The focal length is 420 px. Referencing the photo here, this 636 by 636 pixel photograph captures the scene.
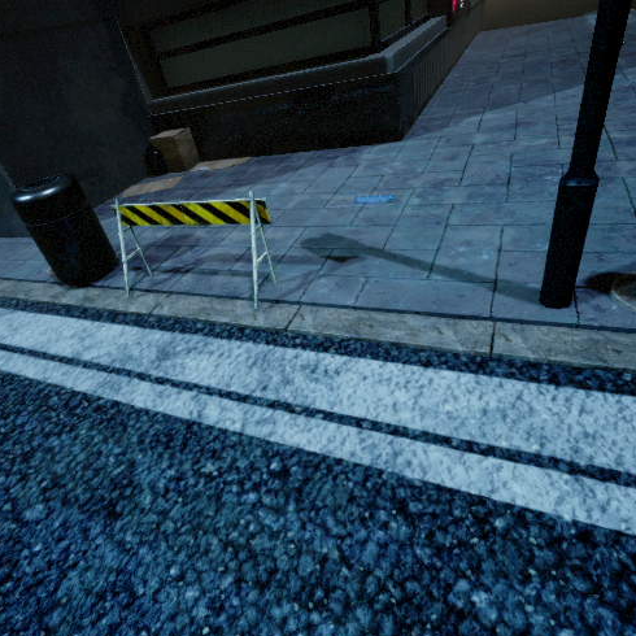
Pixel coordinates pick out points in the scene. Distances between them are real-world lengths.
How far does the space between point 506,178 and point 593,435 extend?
289 cm

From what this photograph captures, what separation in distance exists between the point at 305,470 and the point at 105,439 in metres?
1.21

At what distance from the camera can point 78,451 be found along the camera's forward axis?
7.35 ft

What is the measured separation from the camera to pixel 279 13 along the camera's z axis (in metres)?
5.67

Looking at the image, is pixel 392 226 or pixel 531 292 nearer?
pixel 531 292

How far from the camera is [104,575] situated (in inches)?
65.6

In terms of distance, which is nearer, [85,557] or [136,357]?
[85,557]

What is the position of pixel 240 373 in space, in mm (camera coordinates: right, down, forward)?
(-486, 344, 2548)

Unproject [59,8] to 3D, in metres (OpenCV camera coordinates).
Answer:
(-3.36, -4.01, 5.16)

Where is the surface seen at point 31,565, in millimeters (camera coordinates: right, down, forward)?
(-1279, 1104, 1746)

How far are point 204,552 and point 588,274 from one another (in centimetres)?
265

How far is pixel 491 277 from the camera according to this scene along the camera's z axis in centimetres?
283

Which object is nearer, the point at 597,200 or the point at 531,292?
the point at 531,292

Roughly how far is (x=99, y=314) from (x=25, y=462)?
1.54m

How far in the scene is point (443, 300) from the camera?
107 inches

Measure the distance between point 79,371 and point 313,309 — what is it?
1724mm

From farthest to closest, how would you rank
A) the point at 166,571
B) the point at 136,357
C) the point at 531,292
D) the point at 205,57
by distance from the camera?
the point at 205,57, the point at 136,357, the point at 531,292, the point at 166,571

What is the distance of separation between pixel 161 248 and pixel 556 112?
5015 mm

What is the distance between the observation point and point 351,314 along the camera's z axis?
280 centimetres

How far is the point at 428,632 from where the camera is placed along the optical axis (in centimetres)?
138

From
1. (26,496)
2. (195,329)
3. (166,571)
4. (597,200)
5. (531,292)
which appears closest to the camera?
(166,571)

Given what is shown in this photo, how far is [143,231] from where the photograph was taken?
473 cm

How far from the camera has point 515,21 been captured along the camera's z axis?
524 inches
